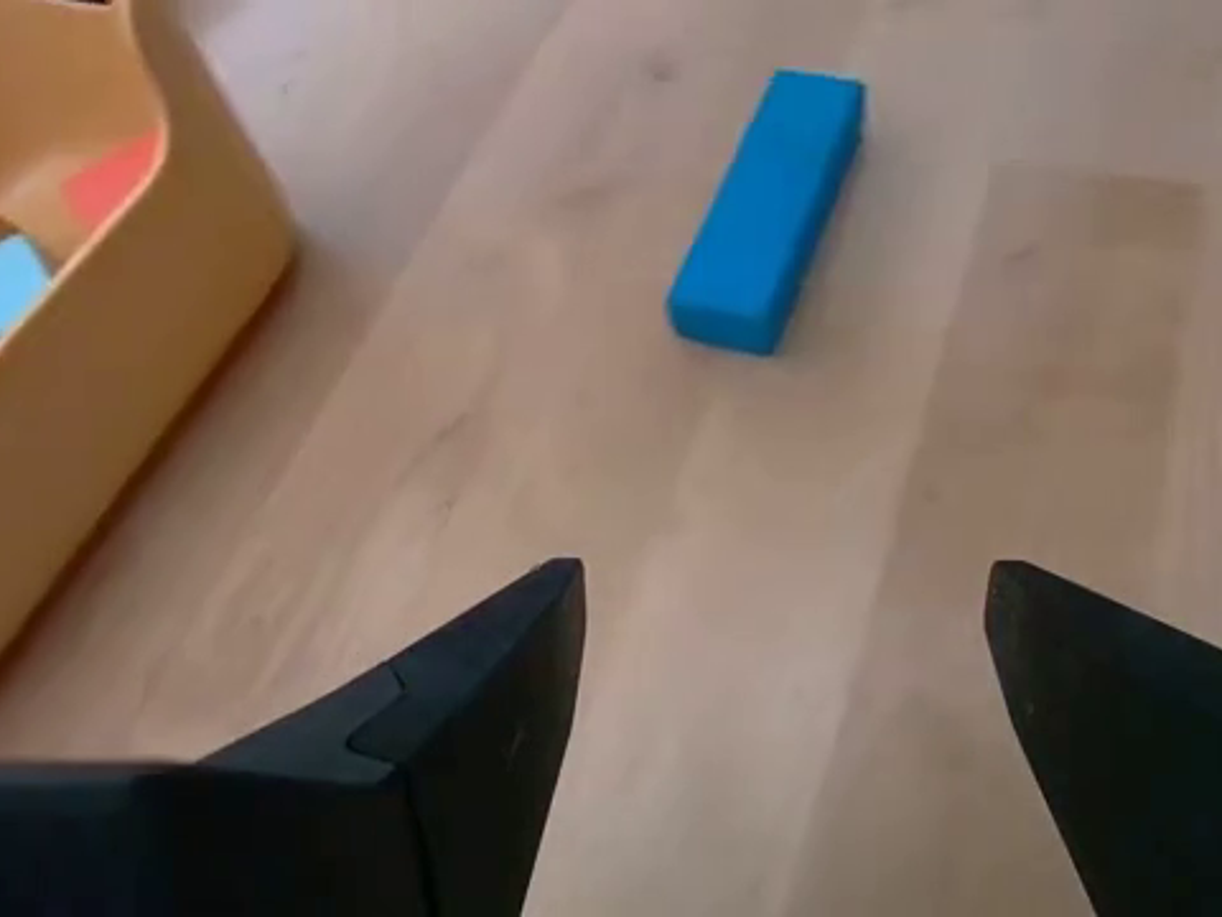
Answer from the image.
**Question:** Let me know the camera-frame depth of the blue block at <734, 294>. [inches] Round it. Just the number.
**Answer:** 7

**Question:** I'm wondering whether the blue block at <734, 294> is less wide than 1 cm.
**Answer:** No.

